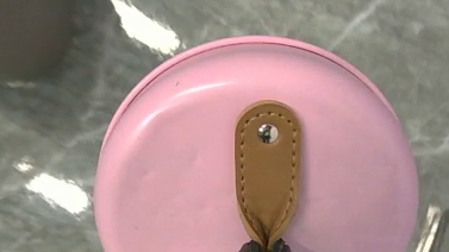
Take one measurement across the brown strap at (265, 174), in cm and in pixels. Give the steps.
Actual span ≈ 1.8 cm
Edge pixels: (236, 174), (298, 174)
Span in pixels = 298 - 236 = 62 px
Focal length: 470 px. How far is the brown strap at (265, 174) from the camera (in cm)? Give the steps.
Depth = focal length × actual span / span in pixels = 470 × 1.8 / 62 = 13.6 cm
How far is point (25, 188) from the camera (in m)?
0.35
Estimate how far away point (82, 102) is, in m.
0.34
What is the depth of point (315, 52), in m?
0.14
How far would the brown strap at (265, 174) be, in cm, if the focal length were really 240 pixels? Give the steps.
Depth = focal length × actual span / span in pixels = 240 × 1.8 / 62 = 7.0 cm
